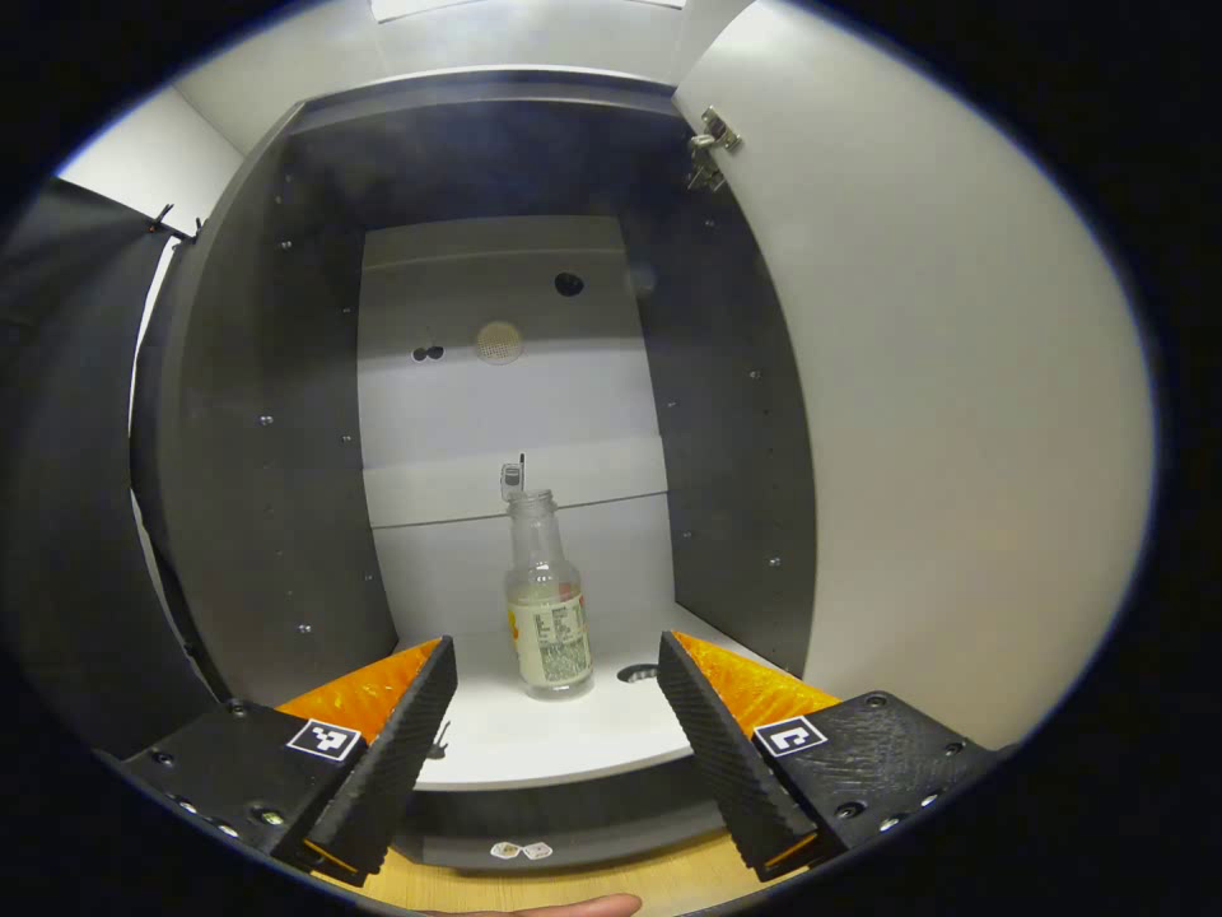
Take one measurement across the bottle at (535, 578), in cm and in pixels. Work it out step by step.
True size ≈ 5.6 cm
Edge pixels: (504, 584), (578, 571)
Size in pixels = sqrt((578 - 504)^2 + (584 - 571)^2) = 75 px
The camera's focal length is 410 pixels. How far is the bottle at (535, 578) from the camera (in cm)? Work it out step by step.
Distance = focal length * true size / size in pixels = 410 * 5.6 / 75 = 30.6 cm
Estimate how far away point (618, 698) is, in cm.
26.6
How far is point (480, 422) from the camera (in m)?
0.422
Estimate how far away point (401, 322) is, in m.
0.420
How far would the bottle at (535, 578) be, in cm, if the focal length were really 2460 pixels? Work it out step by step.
Distance = focal length * true size / size in pixels = 2460 * 5.6 / 75 = 183.7 cm
